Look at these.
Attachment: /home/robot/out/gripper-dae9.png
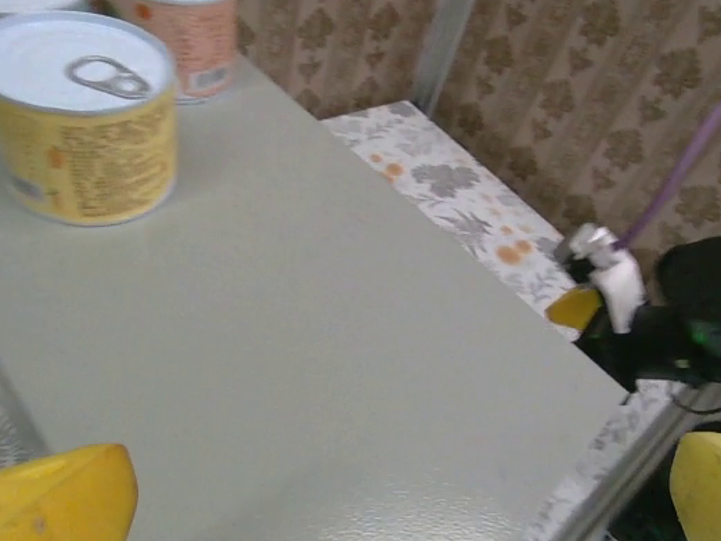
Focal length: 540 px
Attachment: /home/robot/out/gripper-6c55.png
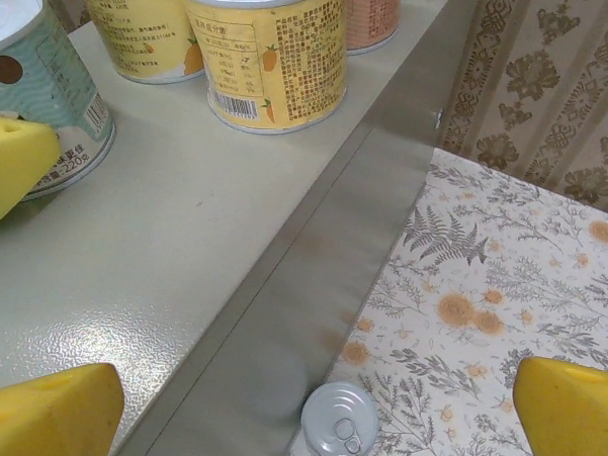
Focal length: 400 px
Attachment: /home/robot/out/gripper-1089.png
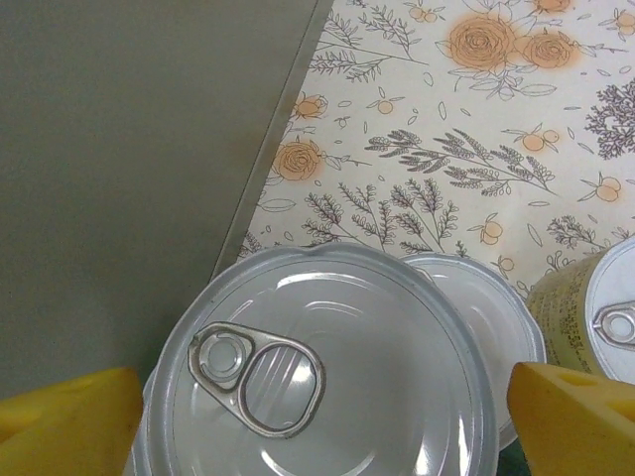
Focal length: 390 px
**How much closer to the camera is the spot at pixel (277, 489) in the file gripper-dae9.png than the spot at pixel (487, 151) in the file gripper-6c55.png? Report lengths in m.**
0.454

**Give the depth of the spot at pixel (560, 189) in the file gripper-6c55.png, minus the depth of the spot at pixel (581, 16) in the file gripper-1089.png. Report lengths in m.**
0.369

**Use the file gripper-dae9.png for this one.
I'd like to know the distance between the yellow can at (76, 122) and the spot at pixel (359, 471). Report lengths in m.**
0.171

